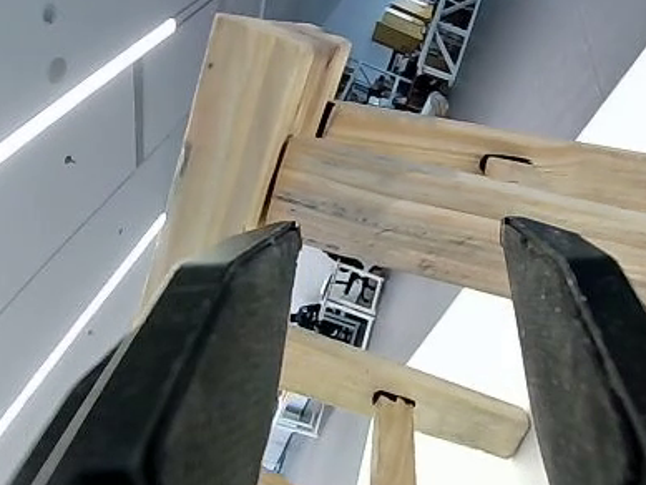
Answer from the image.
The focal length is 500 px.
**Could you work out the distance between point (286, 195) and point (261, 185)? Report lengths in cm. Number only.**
0.8

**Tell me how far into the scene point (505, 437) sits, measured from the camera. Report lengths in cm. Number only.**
34.8

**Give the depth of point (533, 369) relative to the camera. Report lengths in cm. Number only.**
8.0

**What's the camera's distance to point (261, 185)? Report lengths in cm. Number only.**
15.6

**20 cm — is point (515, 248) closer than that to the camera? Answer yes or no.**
Yes

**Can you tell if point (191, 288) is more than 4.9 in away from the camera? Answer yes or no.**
No

